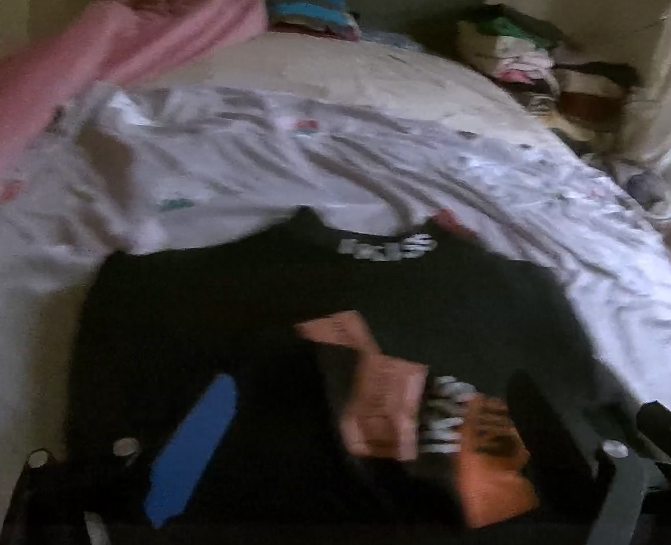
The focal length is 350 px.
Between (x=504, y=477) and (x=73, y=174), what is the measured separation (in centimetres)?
53.0

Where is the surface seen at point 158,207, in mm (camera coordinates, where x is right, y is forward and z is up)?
(-166, 298, 61)

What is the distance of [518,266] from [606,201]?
0.48 m

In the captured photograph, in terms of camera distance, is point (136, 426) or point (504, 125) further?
point (504, 125)

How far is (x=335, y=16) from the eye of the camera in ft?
4.09

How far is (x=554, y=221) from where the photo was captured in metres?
0.45

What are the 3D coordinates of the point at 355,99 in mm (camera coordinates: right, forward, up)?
(35, 685, 366)

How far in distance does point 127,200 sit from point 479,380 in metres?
0.35

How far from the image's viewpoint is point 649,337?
1.018 ft

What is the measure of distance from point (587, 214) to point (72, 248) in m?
0.73

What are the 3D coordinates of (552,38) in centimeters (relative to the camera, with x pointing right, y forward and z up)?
(105.1, 122.9, 119.7)

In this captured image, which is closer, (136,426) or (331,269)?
(136,426)

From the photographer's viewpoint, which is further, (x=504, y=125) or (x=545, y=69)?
(x=545, y=69)

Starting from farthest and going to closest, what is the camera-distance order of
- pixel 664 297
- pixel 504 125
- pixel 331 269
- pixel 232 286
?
pixel 504 125 → pixel 664 297 → pixel 331 269 → pixel 232 286

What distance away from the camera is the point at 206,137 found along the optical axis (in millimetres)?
392

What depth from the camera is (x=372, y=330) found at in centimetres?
24.3

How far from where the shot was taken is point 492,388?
21.7cm

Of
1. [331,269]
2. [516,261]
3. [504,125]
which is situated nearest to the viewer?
[331,269]

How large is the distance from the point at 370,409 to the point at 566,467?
14.0cm

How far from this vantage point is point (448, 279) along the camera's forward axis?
0.30 m

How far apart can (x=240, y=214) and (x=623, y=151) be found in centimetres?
199.3

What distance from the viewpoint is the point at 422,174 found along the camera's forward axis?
450 mm

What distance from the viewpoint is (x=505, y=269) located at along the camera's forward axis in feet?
1.05
